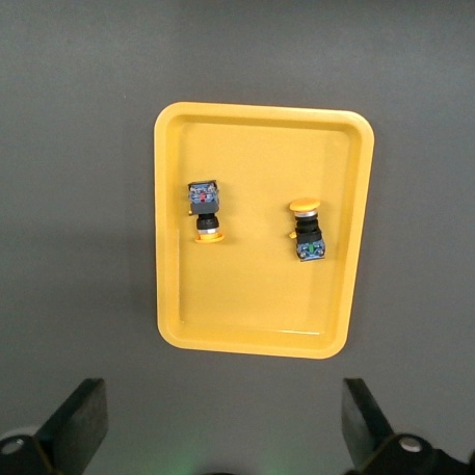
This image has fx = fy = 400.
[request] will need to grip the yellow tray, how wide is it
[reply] 10.4 inches
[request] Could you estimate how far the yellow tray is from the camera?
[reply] 22.7 inches
